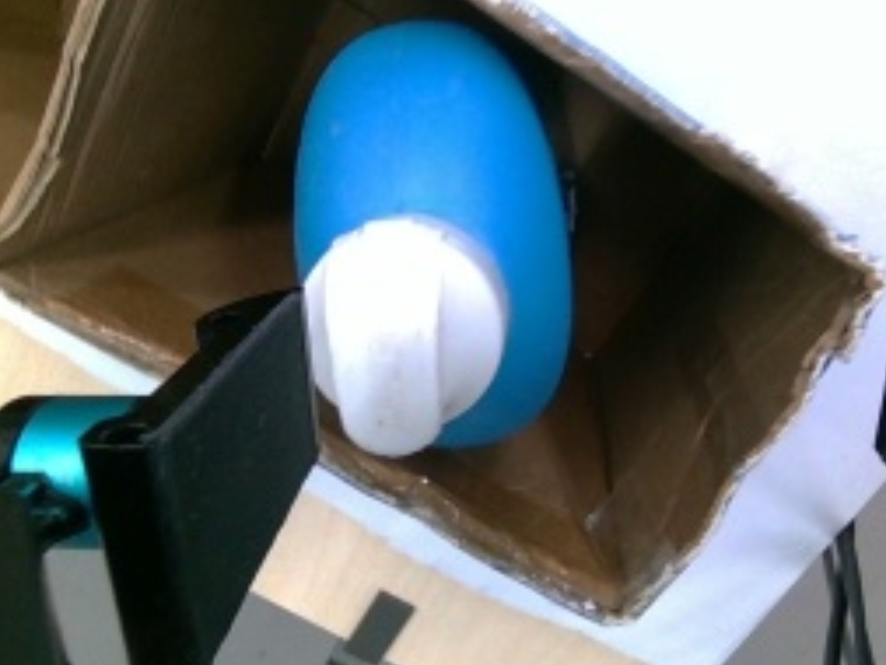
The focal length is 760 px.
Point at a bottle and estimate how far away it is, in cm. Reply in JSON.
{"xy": [432, 222], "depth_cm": 12.0}
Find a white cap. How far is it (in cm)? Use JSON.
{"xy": [404, 295], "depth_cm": 10.9}
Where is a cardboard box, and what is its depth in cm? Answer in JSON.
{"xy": [61, 127], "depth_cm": 13.6}
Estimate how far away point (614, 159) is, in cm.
29.8
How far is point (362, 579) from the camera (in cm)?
38.0
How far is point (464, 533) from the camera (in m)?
0.162
